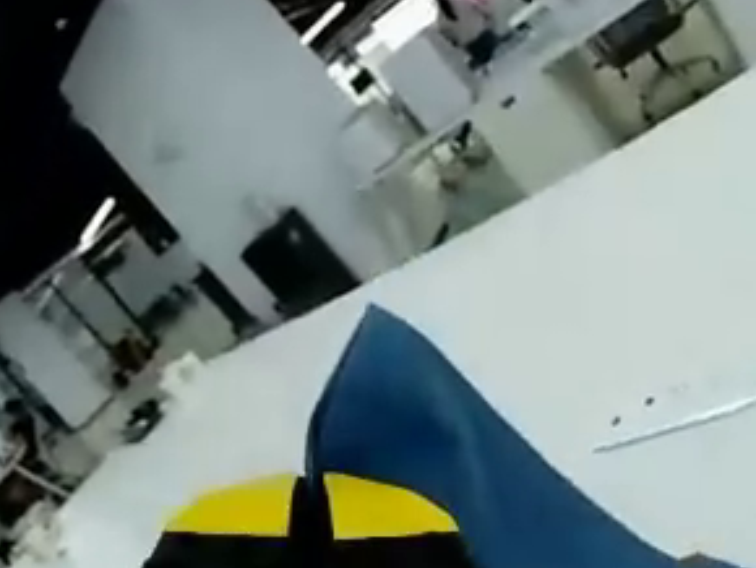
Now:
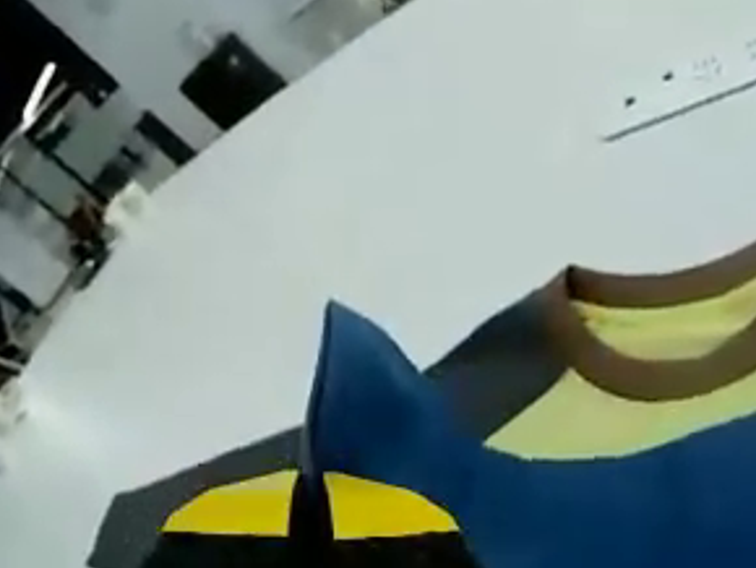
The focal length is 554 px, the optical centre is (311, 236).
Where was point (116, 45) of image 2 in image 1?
[180, 199]
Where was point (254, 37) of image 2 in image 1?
[314, 213]
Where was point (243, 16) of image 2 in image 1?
[306, 191]
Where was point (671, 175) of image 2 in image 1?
[630, 492]
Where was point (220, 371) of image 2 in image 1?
out of view
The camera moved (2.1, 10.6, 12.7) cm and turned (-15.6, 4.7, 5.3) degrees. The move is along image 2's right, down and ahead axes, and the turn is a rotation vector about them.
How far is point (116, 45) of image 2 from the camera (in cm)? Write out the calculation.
In image 1: (180, 199)
Lens distortion: too large to triangulate
Depth by eye ≈ 301.5 cm
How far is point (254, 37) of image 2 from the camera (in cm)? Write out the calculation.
In image 1: (314, 213)
Lens distortion: too large to triangulate
Depth by eye ≈ 270.9 cm
